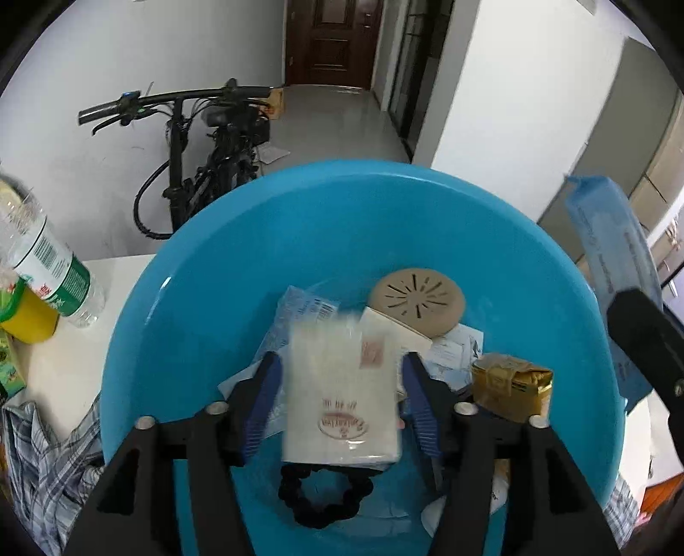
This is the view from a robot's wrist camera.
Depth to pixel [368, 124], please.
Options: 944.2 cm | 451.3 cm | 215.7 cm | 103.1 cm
215.7 cm

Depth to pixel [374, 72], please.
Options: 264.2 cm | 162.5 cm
264.2 cm

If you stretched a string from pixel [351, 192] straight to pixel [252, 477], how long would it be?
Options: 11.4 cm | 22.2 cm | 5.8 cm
22.2 cm

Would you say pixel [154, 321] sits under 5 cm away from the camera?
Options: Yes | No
No

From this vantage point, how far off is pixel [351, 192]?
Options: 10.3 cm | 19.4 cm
19.4 cm

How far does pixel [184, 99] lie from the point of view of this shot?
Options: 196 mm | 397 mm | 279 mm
397 mm

